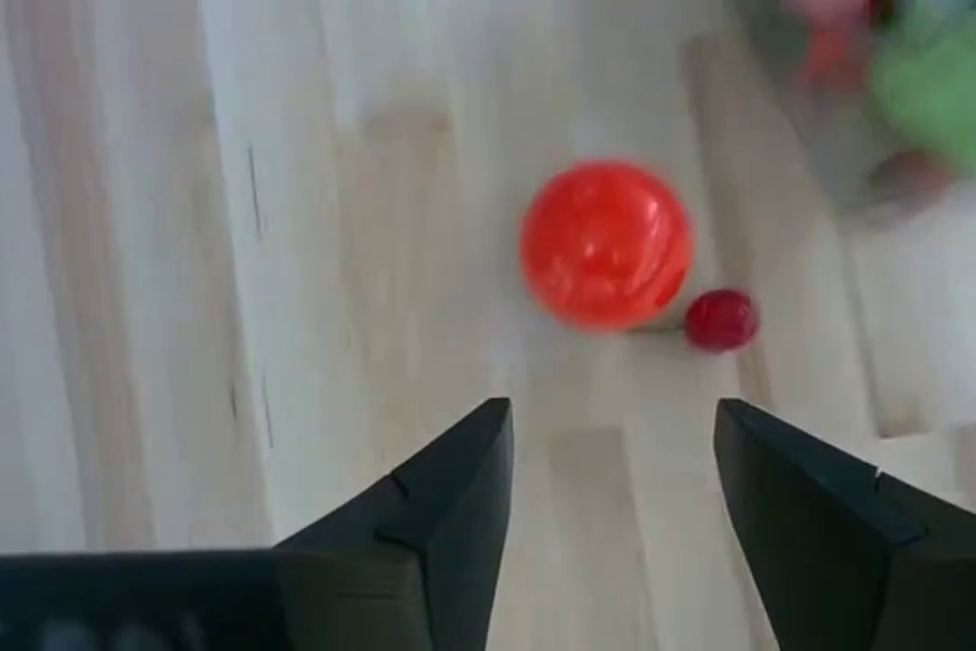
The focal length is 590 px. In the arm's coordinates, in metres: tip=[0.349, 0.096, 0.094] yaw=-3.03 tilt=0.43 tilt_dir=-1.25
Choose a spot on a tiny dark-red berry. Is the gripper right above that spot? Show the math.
Tiny dark-red berry: pixel (722, 317)
Where the gripper would land: (631, 392)
Offset right in the picture ≈ 0.030 m
Offset up in the picture ≈ 0.026 m
Picture right, in the arm's axes = (cos(yaw), sin(yaw)) = (cos(-3.03), sin(-3.03)) = (-0.994, -0.111)
Picture up, in the arm's axes = (-sin(yaw), cos(yaw)) = (0.111, -0.994)
Move = offset right * picture right + offset up * picture up = 0.030 * (-0.994, -0.111) + 0.026 * (0.111, -0.994) = (-0.027, -0.029) m
Goal = tip + move = (0.349, 0.096) + (-0.027, -0.029) = (0.322, 0.067) m
Length of the move = sqrt((-0.027)^2 + (-0.029)^2) = 0.040 m
Lined up (within 0.02 m)? 0.040 >= 0.02, so no
